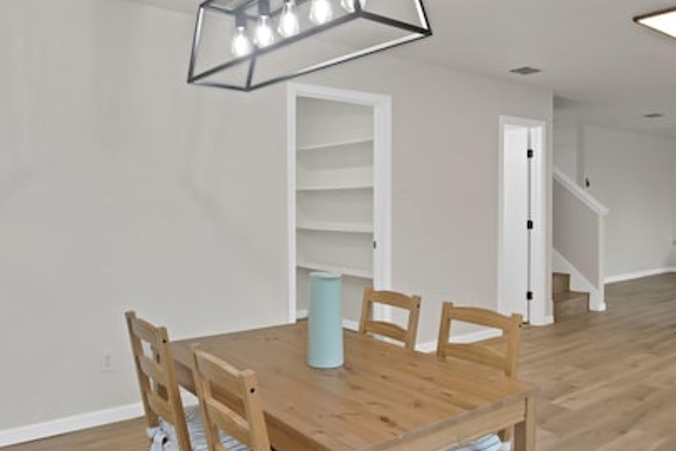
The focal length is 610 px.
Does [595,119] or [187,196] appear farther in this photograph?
[595,119]

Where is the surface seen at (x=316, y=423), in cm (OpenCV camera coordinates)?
(-6, 53, 162)

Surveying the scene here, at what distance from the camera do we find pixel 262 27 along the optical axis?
2.13m

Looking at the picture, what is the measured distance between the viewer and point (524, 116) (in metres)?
5.98

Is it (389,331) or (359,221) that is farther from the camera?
(359,221)

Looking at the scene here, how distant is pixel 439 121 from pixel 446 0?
1778mm

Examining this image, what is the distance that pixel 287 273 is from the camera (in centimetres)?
429

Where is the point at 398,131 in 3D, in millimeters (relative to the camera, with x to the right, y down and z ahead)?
(489, -768, 4911)

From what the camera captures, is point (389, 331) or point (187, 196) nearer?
point (389, 331)

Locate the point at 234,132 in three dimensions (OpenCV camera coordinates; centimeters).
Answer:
(-69, -62, 401)

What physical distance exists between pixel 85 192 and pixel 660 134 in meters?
9.67

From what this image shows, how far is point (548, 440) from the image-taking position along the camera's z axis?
3.30 m

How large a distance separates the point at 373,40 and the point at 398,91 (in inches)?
24.8

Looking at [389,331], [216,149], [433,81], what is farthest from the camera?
[433,81]

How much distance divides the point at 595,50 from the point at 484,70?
3.25 ft

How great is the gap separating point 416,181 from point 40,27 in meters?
2.97

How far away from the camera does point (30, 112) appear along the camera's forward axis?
3.31m

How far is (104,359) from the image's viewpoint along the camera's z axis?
11.8 feet

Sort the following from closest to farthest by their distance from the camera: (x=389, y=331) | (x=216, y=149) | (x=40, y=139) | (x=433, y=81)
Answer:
(x=389, y=331), (x=40, y=139), (x=216, y=149), (x=433, y=81)

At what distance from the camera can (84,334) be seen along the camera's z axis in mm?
3518

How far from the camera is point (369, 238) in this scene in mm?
5805

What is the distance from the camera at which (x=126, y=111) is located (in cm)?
359

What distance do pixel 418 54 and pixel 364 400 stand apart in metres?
3.58
